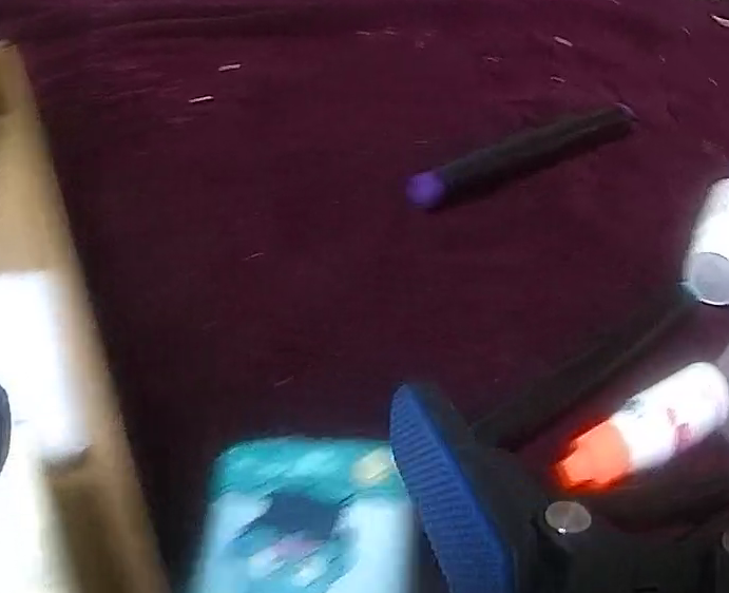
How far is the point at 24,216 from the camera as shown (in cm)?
23.3

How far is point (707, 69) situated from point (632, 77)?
8.7 centimetres

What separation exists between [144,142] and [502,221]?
0.162 metres

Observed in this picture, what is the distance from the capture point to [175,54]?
310 millimetres

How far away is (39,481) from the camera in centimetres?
13.6

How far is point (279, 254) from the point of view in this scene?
0.248m

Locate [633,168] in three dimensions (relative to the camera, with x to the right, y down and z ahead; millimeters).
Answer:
(144, -61, 317)

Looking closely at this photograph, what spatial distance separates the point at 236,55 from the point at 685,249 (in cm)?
24.9

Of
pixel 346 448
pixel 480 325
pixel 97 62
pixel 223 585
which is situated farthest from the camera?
pixel 97 62

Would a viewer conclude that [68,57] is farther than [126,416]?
Yes

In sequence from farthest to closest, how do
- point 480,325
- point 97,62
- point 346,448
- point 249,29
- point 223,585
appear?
point 249,29
point 97,62
point 480,325
point 346,448
point 223,585

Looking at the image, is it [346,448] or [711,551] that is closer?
[711,551]

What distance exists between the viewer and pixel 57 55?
29.7 centimetres

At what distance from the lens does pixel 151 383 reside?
20.7cm

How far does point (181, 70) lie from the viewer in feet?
0.996

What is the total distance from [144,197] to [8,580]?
17.0 cm

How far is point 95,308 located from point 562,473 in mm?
172

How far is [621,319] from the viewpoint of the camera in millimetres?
258

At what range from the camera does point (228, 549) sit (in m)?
0.159

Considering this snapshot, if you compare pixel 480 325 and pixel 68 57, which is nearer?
pixel 480 325

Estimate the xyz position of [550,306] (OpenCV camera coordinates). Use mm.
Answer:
(76, 5, 256)

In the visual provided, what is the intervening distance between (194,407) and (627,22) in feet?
1.302

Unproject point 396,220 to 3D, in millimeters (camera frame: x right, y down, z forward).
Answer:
(13, -31, 268)
